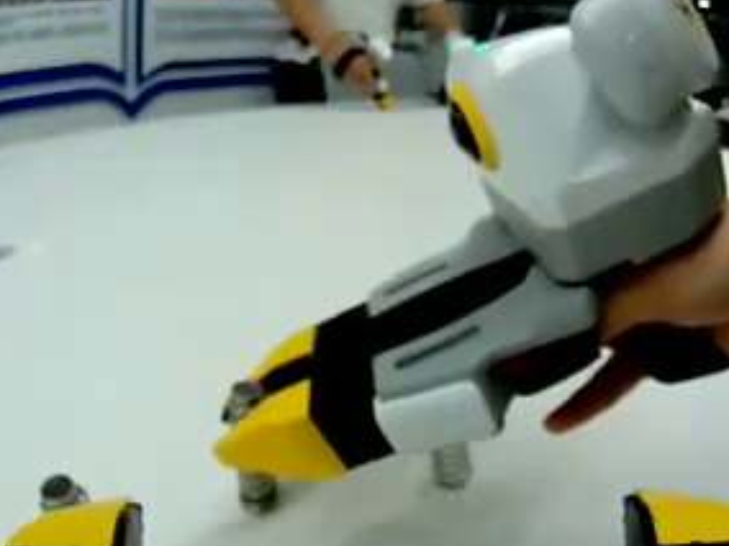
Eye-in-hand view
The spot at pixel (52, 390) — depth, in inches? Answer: Approx. 10.0 in
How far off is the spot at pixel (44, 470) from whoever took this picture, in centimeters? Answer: Approx. 20.3 cm
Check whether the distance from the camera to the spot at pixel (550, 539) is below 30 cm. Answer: Yes
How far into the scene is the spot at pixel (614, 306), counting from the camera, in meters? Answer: Approx. 0.142 m
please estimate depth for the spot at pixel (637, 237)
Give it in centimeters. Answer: Approx. 12.9 cm
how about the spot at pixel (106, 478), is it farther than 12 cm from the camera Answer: Yes
